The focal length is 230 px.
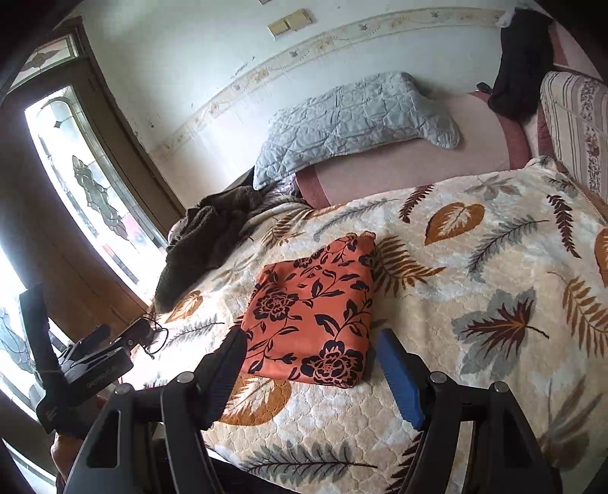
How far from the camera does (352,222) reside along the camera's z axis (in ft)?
1.939

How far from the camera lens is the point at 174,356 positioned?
48.2 centimetres

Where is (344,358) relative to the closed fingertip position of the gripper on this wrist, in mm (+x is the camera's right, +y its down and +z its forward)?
(45, 80, 155)

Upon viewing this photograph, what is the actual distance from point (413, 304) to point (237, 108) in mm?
1083

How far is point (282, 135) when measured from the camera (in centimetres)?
67.0

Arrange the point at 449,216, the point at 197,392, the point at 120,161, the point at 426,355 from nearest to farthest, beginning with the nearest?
the point at 197,392 → the point at 426,355 → the point at 449,216 → the point at 120,161

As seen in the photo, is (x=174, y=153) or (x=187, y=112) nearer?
(x=187, y=112)

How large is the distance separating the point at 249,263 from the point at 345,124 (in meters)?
0.475

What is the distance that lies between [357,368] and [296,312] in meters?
0.138

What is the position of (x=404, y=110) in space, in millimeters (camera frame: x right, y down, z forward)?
(251, -412, 473)

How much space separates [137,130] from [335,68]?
117.9cm

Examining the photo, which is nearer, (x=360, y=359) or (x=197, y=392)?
(x=197, y=392)

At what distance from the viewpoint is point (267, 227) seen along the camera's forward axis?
2.524ft

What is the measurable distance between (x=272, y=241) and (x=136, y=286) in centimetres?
87.3

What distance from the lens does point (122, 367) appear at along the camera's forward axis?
13.5 centimetres

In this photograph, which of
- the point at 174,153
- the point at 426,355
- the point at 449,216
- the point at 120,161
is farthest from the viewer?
the point at 174,153

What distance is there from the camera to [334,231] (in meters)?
0.592

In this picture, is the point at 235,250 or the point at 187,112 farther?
the point at 187,112

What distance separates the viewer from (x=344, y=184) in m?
0.703

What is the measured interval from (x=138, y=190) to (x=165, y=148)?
0.322m

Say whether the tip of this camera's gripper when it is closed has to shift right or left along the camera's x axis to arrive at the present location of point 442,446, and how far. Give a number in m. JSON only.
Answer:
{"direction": "right", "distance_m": 0.038}

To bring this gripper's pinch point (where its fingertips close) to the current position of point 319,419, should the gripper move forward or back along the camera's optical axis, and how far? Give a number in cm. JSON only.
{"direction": "forward", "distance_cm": 13.6}

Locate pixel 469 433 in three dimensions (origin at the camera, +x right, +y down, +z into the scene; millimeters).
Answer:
(182, 188, 166)

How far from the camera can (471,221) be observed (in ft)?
1.314

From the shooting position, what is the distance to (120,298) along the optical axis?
88.4 cm

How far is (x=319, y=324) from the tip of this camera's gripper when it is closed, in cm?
20.6

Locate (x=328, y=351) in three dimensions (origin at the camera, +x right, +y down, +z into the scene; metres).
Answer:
(0.027, 0.113, 0.304)
